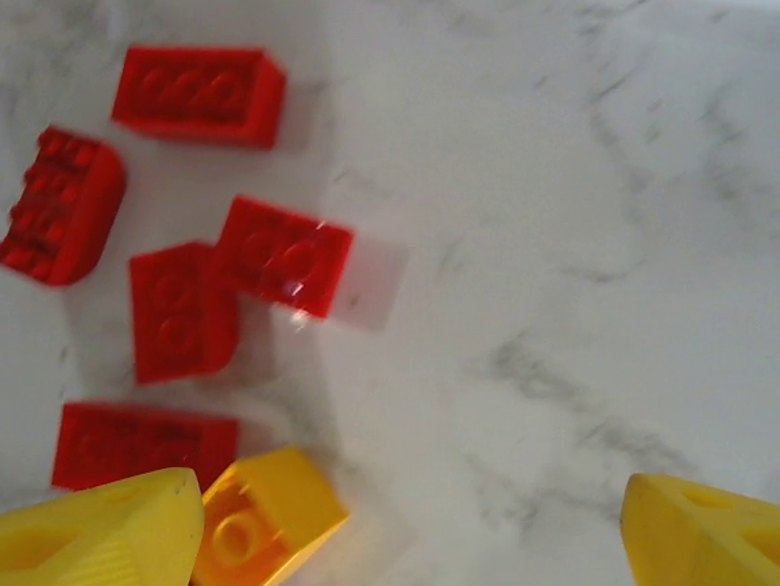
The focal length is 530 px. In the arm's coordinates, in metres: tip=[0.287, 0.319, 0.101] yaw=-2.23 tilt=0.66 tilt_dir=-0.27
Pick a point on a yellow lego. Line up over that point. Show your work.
Yellow lego: pixel (254, 527)
Spot straight below the gripper: (487, 449)
Gap right in the picture ≈ -0.062 m
Gap up in the picture ≈ -0.020 m
Picture right, in the arm's axes = (cos(yaw), sin(yaw)) = (cos(-2.23), sin(-2.23)) = (-0.612, -0.790)
Picture up, in the arm's axes = (-sin(yaw), cos(yaw)) = (0.790, -0.612)
Move = gap right · picture right + gap up · picture up = -0.062 · (-0.612, -0.790) + (-0.020) · (0.790, -0.612) = (0.022, 0.061) m
Target = tip + move = (0.287, 0.319) + (0.022, 0.061) = (0.309, 0.380) m
Distance to move = √(0.022² + 0.061²) = 0.065 m
Lined up to begin with (within 0.02 m)? 0.065 ≥ 0.02, so no
